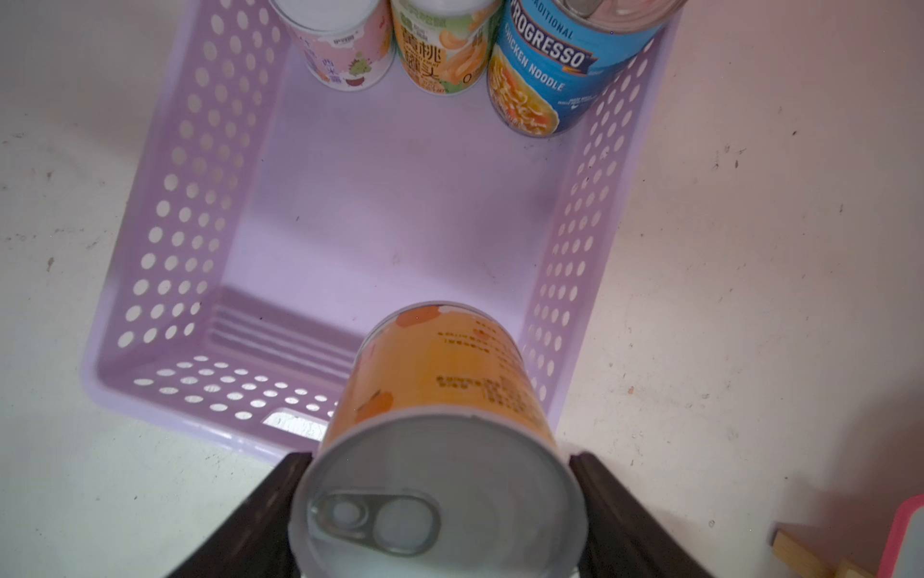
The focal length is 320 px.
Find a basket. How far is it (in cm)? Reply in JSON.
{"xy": [319, 207], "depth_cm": 25.4}
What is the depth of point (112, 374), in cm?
18.0
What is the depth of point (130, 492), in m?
0.253
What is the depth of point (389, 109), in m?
0.255
